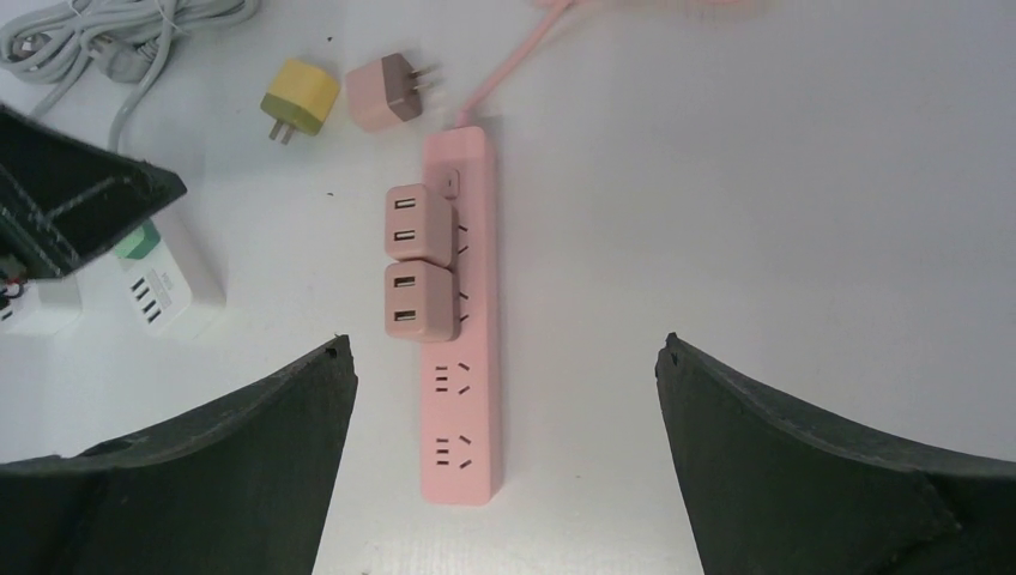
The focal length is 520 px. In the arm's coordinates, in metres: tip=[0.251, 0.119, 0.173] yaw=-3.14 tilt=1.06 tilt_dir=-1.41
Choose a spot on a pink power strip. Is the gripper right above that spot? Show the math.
Pink power strip: at (460, 398)
Going straight down, the gripper lands at: (587, 356)
Gap right in the picture ≈ -0.071 m
Gap up in the picture ≈ -0.024 m
Picture right, in the arm's axes = (cos(yaw), sin(yaw)) = (cos(-3.14), sin(-3.14)) = (-1.000, -0.002)
Picture up, in the arm's axes = (-sin(yaw), cos(yaw)) = (0.002, -1.000)
Move = gap right * picture right + gap up * picture up = -0.071 * (-1.000, -0.002) + (-0.024) * (0.002, -1.000) = (0.071, 0.024) m
Target = tip + move = (0.251, 0.119) + (0.071, 0.024) = (0.322, 0.143) m
Length of the move = sqrt(0.071^2 + 0.024^2) = 0.075 m
Lined up (within 0.02 m)? 0.075 >= 0.02, so no
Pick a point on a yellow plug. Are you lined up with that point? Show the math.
Yellow plug: at (297, 101)
Going straight down, the gripper lands at: (587, 356)
Gap right in the picture ≈ -0.203 m
Gap up in the picture ≈ 0.184 m
Picture right, in the arm's axes = (cos(yaw), sin(yaw)) = (cos(-3.14), sin(-3.14)) = (-1.000, -0.002)
Picture up, in the arm's axes = (-sin(yaw), cos(yaw)) = (0.002, -1.000)
Move = gap right * picture right + gap up * picture up = -0.203 * (-1.000, -0.002) + 0.184 * (0.002, -1.000) = (0.203, -0.184) m
Target = tip + move = (0.251, 0.119) + (0.203, -0.184) = (0.454, -0.065) m
Length of the move = sqrt(0.203^2 + (-0.184)^2) = 0.274 m
Lined up (within 0.02 m)? 0.274 >= 0.02, so no
